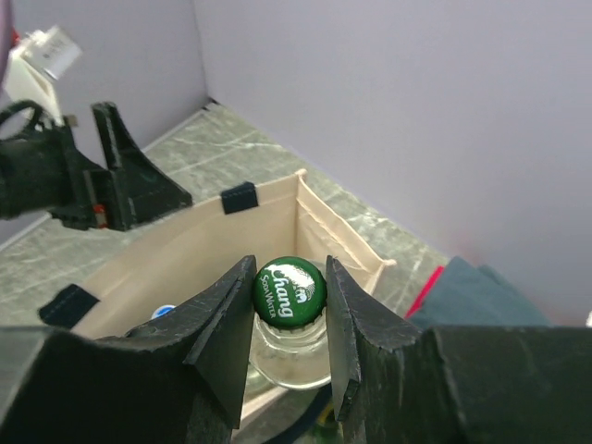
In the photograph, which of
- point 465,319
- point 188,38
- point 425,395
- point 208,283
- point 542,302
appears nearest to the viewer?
point 425,395

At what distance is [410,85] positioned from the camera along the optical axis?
0.487 metres

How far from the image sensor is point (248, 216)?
0.405m

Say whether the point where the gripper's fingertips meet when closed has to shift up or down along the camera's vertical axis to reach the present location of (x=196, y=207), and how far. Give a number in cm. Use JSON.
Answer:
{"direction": "up", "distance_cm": 3.1}

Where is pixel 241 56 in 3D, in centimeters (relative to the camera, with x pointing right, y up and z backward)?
(-11.5, 30.7, -68.1)

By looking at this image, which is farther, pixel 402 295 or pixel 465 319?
pixel 402 295

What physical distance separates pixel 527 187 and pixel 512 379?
0.513 m

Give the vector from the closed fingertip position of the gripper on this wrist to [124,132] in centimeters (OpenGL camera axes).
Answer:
(-13.7, 8.8, -14.0)

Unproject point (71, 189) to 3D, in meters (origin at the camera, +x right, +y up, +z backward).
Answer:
(-0.187, 0.025, -0.291)

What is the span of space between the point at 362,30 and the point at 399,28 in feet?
0.183

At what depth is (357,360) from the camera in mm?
32

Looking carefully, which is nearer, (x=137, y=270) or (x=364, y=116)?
(x=137, y=270)

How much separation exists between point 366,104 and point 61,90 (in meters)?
0.490

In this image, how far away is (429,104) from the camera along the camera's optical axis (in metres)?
0.485

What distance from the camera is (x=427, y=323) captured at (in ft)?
1.691

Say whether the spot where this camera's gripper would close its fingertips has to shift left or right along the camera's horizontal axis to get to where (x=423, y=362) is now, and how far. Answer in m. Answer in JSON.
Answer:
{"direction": "right", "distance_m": 0.016}

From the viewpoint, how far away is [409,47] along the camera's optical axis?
45.6 cm

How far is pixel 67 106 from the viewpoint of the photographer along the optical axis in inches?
23.83

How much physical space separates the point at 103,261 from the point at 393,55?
552 mm

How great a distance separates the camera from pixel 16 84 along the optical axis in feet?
0.910

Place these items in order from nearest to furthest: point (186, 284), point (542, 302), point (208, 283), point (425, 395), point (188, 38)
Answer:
point (425, 395), point (186, 284), point (208, 283), point (542, 302), point (188, 38)

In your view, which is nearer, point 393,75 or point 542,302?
point 393,75

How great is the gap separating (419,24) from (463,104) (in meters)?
0.111

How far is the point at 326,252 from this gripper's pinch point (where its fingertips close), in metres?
0.260

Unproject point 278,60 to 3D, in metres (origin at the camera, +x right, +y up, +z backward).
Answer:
(-0.041, 0.274, -0.622)

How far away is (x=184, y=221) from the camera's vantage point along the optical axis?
0.363 meters

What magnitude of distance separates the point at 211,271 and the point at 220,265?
0.014 m
